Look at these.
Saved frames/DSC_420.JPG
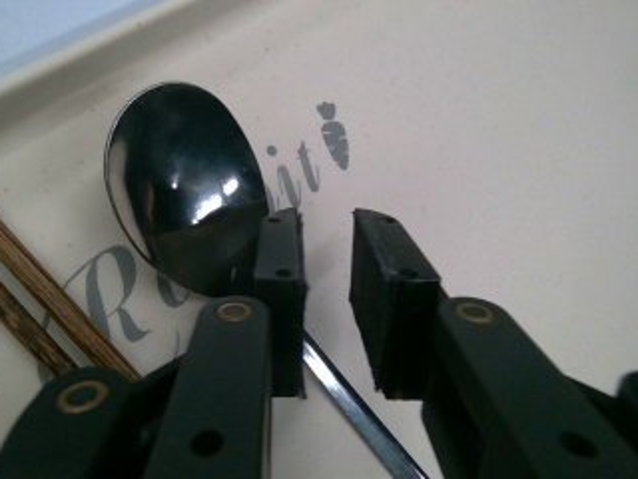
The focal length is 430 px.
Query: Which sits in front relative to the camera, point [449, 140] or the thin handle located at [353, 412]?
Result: thin handle located at [353, 412]
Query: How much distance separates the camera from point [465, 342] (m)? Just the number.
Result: 0.065
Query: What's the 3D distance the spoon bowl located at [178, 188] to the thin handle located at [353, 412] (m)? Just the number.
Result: 0.075
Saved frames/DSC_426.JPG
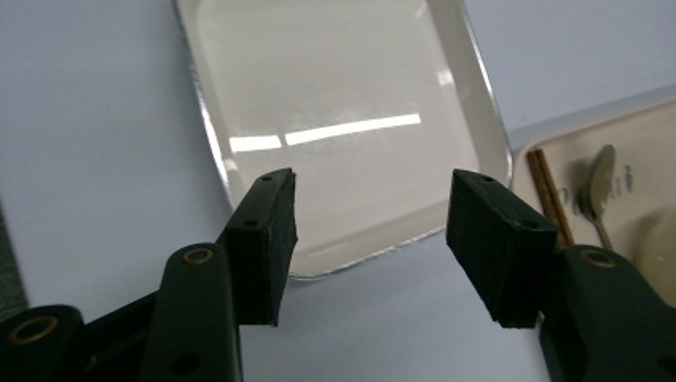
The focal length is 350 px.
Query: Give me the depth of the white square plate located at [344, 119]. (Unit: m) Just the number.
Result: 0.176
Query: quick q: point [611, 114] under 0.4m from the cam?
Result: Yep
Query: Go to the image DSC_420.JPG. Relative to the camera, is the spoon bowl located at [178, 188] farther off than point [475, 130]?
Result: Nope
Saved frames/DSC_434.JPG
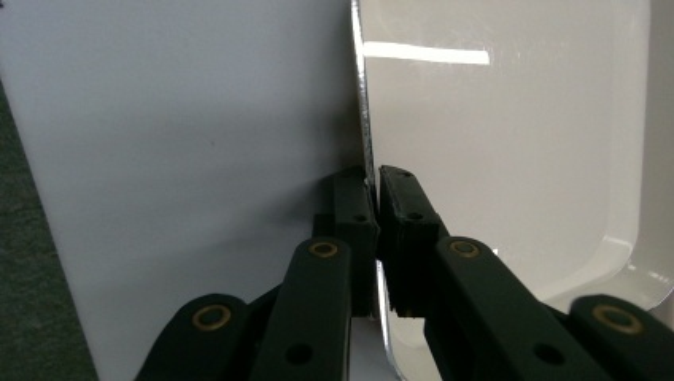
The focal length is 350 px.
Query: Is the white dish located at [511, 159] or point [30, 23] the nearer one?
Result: point [30, 23]
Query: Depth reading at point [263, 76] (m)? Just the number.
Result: 0.097
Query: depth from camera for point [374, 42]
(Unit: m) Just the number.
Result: 0.104
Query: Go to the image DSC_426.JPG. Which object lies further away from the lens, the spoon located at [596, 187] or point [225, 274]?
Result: spoon located at [596, 187]
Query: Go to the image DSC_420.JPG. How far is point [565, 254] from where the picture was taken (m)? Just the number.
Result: 0.176
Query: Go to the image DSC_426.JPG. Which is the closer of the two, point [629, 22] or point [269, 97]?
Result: point [269, 97]
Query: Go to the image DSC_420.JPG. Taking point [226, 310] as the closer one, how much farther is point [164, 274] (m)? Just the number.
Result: 0.020
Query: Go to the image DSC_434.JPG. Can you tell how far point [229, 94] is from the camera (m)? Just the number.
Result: 0.095
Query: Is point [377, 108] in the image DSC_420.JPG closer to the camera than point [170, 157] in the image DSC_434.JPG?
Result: Nope
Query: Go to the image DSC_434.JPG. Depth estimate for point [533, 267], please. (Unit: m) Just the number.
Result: 0.141
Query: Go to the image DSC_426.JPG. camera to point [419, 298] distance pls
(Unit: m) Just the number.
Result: 0.180
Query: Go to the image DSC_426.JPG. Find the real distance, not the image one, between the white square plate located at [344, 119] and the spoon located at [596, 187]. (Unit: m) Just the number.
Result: 0.170
